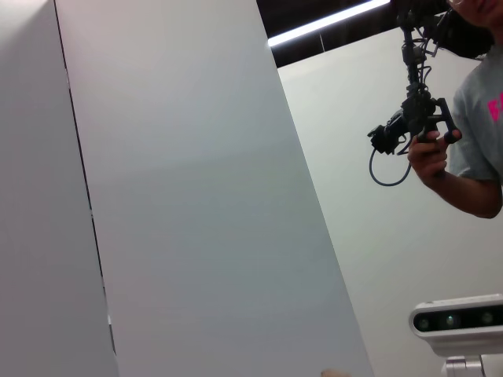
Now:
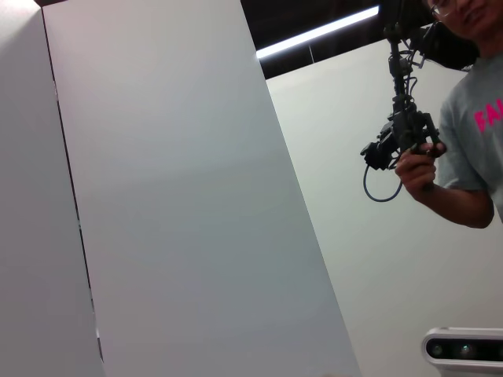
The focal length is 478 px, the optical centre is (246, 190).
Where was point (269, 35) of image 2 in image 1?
[280, 23]
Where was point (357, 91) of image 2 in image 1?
[368, 80]
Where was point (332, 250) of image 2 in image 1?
[341, 240]
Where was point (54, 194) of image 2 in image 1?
[67, 182]
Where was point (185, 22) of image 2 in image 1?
[196, 10]
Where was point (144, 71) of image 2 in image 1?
[155, 60]
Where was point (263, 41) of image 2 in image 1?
[274, 28]
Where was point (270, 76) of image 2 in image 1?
[282, 65]
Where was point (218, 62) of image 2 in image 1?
[229, 51]
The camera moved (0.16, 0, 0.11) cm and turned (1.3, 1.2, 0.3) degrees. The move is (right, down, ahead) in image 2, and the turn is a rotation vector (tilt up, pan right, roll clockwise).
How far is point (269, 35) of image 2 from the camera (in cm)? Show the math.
In image 1: (280, 23)
Lens distortion: small
With the camera's turn undone = (280, 23) rotated by (-1.3, -1.2, -0.3) degrees = (269, 35)
Shift in x = 269 - 269 = 0 px, too small to triangulate
Estimated depth ~ 457.4 cm
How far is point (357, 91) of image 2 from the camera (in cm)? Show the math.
In image 1: (368, 80)
Lens distortion: small
With the camera's turn undone = (368, 80) rotated by (-1.3, -1.2, -0.3) degrees = (356, 91)
Shift in x = 356 - 357 = -1 px, too small to triangulate
Estimated depth ~ 320.1 cm
